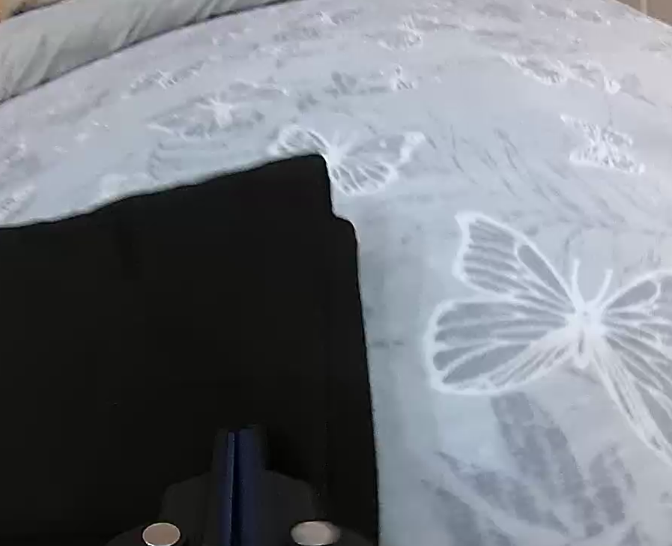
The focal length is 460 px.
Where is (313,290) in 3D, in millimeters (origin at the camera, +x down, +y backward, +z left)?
(7, -180, 9)

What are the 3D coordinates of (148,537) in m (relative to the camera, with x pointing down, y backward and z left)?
(0.045, -0.064, 0.030)

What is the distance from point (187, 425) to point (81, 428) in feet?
0.149

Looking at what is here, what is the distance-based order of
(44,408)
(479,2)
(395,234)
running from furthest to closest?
(479,2) > (395,234) > (44,408)

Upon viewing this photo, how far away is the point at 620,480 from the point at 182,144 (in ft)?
1.277

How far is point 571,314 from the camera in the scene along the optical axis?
191 mm

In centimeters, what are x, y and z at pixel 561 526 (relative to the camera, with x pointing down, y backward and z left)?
(7.8, -12.3, -7.9)

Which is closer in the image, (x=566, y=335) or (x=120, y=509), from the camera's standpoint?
(x=120, y=509)

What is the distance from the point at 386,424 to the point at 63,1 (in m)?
1.427

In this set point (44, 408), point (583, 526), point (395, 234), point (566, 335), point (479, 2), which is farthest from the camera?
point (479, 2)

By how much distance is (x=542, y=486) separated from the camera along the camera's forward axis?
0.136 metres

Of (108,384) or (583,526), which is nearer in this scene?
(583,526)

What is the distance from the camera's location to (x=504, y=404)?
6.49 inches

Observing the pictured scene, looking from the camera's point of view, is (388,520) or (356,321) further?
(356,321)

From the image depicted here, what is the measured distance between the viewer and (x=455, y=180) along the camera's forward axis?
277mm

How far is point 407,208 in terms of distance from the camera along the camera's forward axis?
0.860 ft

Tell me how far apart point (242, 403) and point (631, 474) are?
145 millimetres

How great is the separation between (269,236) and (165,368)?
0.072m

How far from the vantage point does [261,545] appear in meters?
0.070

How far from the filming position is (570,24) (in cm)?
51.5

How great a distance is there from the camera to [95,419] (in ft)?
0.493

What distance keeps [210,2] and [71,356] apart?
913mm

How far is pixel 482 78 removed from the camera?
388 mm
